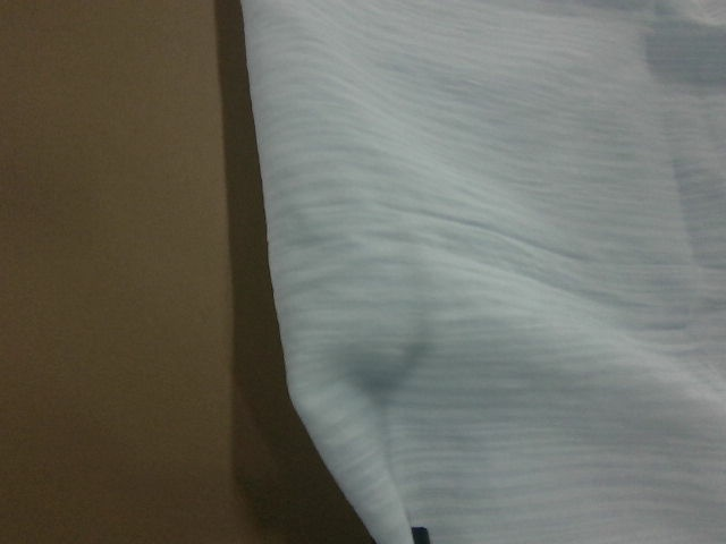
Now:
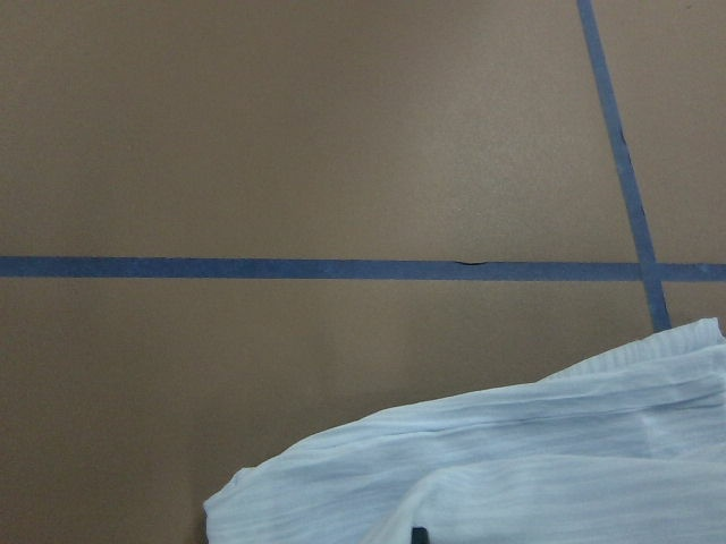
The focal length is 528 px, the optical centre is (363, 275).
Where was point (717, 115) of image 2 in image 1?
out of view
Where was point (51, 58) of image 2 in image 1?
out of view
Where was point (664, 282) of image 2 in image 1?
out of view
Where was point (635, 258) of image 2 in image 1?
out of view
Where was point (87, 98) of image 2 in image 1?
out of view
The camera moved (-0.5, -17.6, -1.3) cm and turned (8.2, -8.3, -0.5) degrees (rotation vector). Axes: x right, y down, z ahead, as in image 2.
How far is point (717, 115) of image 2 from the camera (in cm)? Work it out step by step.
Same point in image 1: out of view, so can't triangulate
Depth ≈ 31.5 cm
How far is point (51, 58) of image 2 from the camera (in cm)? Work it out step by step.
Same point in image 1: out of view, so can't triangulate
Depth ≈ 28.1 cm
